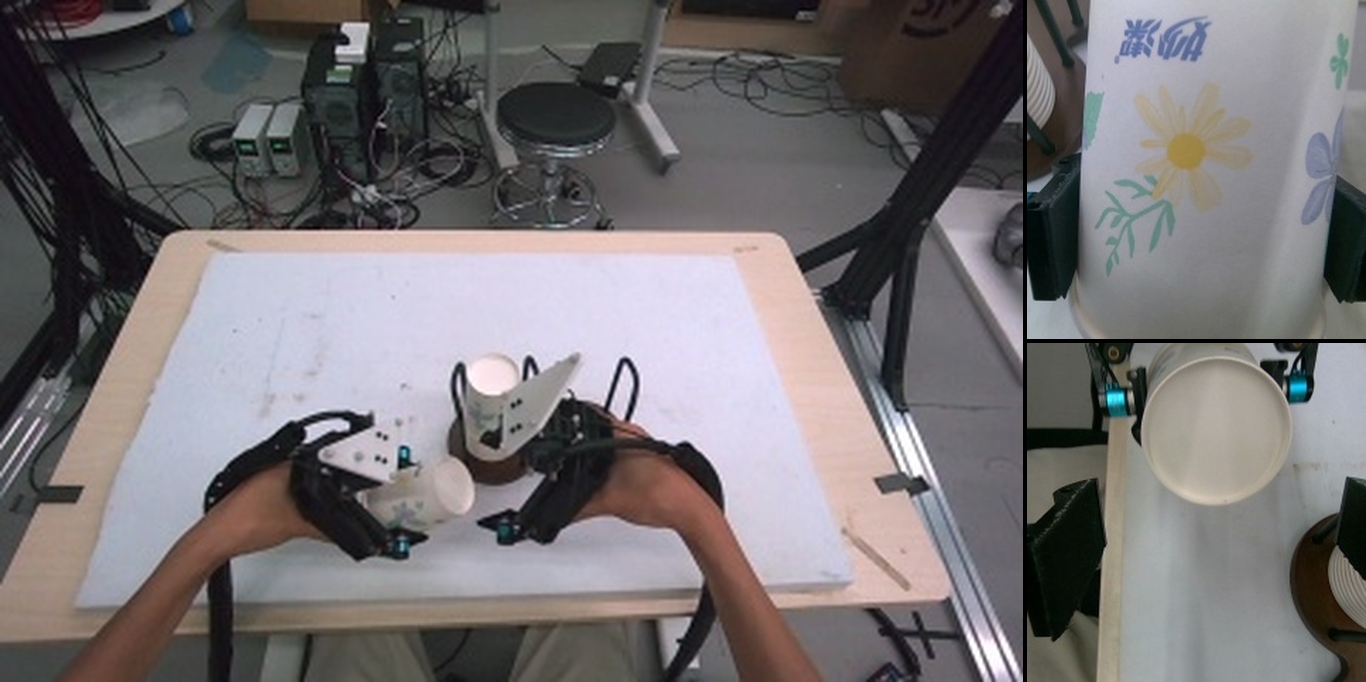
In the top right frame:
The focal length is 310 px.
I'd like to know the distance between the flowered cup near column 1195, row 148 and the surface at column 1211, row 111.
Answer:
Roughly 0.6 centimeters.
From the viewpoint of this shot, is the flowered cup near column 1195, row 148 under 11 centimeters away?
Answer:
Yes.
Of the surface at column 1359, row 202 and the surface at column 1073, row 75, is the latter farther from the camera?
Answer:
Yes.
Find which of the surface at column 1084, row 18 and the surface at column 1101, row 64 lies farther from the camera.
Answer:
The surface at column 1084, row 18.
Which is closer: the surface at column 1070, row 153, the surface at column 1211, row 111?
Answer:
The surface at column 1211, row 111.
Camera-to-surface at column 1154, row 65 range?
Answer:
Roughly 4.5 centimeters.
